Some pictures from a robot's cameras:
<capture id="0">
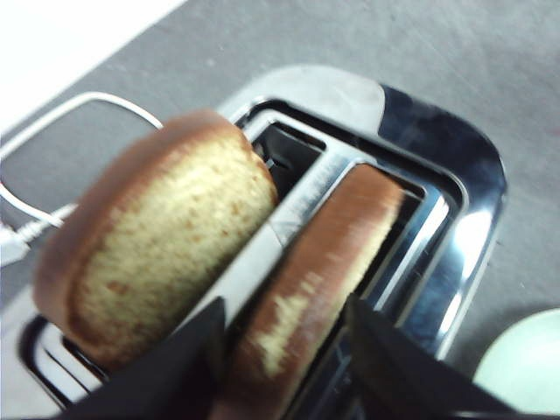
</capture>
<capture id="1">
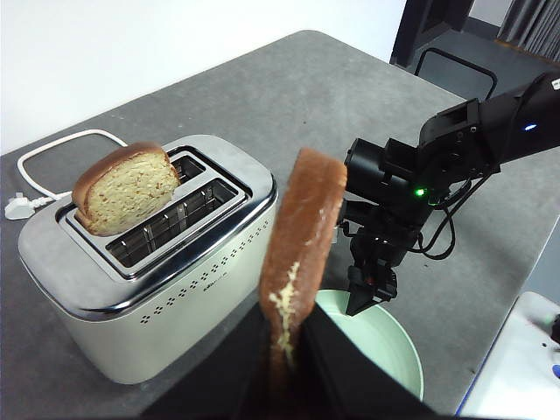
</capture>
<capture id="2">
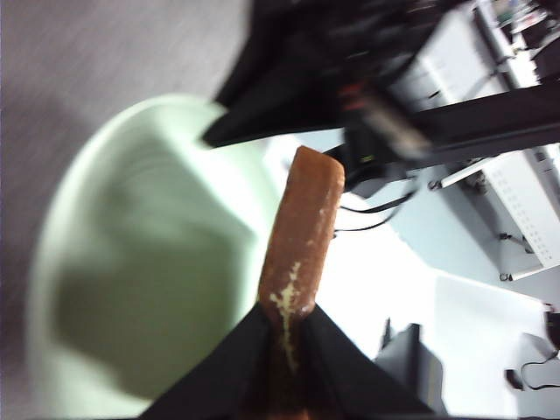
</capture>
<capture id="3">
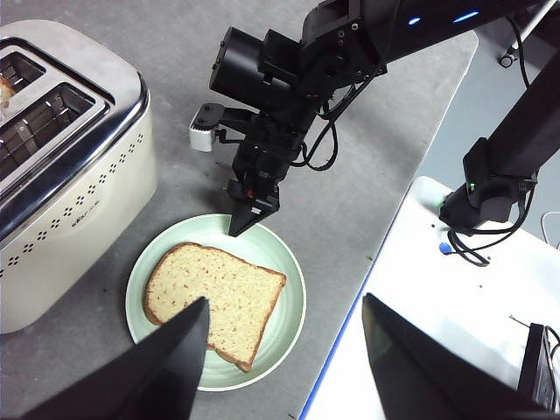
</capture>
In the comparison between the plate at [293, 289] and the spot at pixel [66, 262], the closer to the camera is the spot at pixel [66, 262].
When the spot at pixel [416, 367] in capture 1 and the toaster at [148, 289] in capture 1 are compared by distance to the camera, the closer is the toaster at [148, 289] in capture 1.
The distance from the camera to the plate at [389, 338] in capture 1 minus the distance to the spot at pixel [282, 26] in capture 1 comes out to -56.2 centimetres.
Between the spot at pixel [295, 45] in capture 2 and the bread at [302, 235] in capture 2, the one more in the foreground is the bread at [302, 235] in capture 2.
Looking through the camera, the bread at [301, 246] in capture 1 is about 9.6 centimetres away.
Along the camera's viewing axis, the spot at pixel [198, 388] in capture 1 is 7.4 centimetres out.
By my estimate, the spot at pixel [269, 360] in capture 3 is 43.1 centimetres from the camera.
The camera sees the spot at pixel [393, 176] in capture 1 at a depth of 42.7 centimetres.
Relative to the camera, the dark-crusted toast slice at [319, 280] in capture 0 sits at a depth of 11.6 centimetres.
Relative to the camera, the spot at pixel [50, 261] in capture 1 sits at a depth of 35.4 centimetres.
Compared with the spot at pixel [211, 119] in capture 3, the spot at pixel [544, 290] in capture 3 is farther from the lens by 17.7 centimetres.
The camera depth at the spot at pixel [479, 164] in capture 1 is 38.0 centimetres.
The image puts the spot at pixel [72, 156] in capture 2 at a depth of 32.2 centimetres.
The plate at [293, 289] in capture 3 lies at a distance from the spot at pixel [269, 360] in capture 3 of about 8.7 centimetres.
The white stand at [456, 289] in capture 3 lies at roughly 55.2 centimetres from the camera.
